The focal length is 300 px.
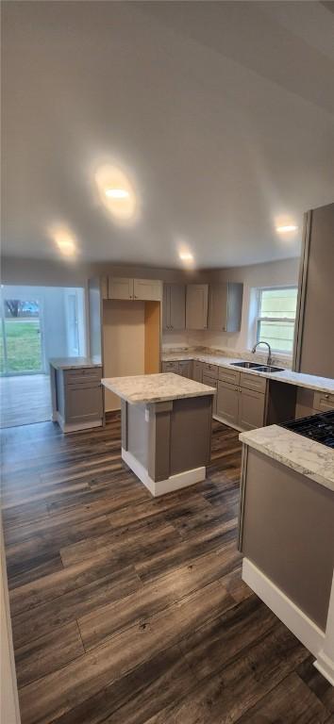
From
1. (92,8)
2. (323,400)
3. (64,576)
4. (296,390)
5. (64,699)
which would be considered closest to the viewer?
(92,8)

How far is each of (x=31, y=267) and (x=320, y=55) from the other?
4.12m

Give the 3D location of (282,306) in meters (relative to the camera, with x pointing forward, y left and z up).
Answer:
(4.33, -1.67, 0.80)

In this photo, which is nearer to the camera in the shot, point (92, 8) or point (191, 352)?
point (92, 8)

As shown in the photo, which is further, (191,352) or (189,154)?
(191,352)

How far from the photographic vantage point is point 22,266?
4.20 meters

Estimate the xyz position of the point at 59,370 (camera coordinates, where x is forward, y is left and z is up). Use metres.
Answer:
(4.05, 1.44, -0.11)

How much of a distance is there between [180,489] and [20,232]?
115 inches

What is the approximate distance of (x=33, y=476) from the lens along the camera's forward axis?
3035 millimetres

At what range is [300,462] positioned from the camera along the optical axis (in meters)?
1.42

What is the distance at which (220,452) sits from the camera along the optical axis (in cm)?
360

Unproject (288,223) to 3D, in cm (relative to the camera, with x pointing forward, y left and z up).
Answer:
(264, -107, 122)

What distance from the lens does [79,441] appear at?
12.7 ft

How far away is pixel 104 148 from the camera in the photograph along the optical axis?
1558mm

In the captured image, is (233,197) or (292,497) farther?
(233,197)

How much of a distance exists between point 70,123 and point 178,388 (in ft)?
6.63

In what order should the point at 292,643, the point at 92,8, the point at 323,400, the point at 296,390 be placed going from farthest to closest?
the point at 296,390
the point at 323,400
the point at 292,643
the point at 92,8

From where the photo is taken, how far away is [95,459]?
340cm

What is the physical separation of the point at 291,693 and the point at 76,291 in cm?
492

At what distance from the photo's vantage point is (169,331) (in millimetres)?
5465

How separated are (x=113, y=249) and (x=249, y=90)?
269 cm

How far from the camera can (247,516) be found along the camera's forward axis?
71.3 inches

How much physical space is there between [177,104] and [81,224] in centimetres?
171
